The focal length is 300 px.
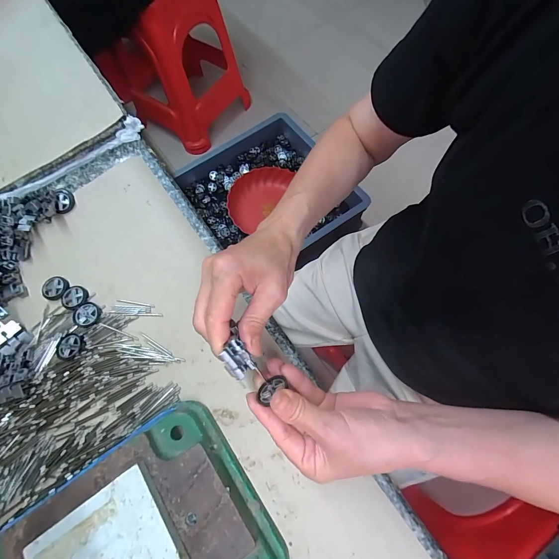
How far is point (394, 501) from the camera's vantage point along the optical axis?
25.9 cm

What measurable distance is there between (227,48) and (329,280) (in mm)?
1166

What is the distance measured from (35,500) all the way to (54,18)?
0.672 metres

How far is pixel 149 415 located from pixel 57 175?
0.336m

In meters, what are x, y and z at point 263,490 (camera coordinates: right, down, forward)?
(-0.014, 0.186, 0.268)

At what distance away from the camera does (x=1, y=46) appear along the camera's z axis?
0.481m

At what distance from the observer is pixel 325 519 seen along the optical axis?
25.6cm

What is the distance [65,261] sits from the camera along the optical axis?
35.6 centimetres

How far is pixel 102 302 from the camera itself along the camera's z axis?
33.8 centimetres

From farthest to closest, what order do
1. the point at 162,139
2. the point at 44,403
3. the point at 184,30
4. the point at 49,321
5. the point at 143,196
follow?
the point at 162,139 > the point at 184,30 > the point at 143,196 > the point at 49,321 > the point at 44,403

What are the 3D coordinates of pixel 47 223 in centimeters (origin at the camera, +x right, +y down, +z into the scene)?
(-28.8, -7.0, 37.7)

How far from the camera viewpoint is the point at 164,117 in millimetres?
1190

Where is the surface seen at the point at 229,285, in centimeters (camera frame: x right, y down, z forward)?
(-3.6, 0.4, 22.0)

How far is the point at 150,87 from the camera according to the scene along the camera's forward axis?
1250 millimetres

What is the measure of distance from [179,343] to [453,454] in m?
0.259

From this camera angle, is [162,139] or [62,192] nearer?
[62,192]

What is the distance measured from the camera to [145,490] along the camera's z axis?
0.742 feet

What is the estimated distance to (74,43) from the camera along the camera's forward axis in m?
0.470

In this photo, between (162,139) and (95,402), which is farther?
(162,139)

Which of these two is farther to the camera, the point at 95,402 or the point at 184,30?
the point at 184,30

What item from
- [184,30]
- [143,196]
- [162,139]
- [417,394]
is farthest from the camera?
[162,139]

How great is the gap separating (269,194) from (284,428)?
0.771 m

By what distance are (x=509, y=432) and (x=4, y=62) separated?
0.824m
